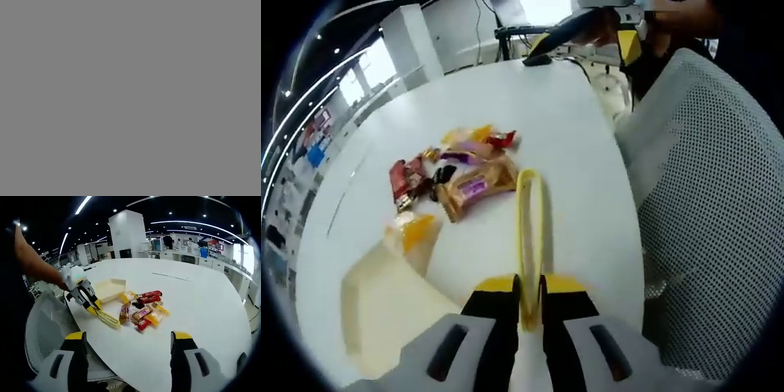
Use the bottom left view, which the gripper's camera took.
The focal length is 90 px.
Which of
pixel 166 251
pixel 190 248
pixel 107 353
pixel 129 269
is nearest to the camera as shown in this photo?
pixel 107 353

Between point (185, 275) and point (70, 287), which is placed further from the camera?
point (185, 275)

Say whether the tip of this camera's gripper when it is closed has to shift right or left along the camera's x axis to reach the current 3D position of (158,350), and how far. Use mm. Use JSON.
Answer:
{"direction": "right", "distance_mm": 61}

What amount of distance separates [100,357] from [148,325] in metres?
0.163

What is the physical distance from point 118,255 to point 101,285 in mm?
3214

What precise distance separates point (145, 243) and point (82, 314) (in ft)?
9.413

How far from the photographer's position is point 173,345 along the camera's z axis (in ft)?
0.257

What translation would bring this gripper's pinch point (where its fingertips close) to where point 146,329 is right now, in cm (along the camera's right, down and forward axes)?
(4.0, 4.3, 10.2)

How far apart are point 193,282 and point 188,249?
2.138 meters

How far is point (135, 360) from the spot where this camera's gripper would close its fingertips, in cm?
10.1

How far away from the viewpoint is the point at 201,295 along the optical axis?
0.305 m

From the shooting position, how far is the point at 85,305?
0.896 ft

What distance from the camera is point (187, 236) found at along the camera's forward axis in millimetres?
3971

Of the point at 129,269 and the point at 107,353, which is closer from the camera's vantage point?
the point at 107,353

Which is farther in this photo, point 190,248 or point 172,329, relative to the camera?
point 190,248

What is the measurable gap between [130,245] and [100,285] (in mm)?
2823

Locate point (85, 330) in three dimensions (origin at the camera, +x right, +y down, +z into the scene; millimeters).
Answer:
(-146, 121, 248)

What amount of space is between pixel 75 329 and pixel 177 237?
7210 millimetres

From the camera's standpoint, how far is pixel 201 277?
459mm

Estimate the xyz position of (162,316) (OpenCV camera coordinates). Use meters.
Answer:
(0.107, 0.068, 0.255)

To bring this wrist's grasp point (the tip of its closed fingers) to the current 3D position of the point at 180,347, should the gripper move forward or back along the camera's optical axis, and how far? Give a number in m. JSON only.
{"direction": "back", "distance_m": 0.062}

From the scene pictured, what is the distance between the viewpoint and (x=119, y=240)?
289.1 cm

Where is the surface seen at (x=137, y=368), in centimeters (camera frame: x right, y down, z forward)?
(1.9, 16.3, 13.8)

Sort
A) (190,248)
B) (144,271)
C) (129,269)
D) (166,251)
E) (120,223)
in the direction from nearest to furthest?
(144,271), (129,269), (190,248), (166,251), (120,223)

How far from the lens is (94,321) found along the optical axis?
0.282 meters

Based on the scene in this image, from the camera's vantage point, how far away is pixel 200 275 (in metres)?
0.490

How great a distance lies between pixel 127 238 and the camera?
2646mm
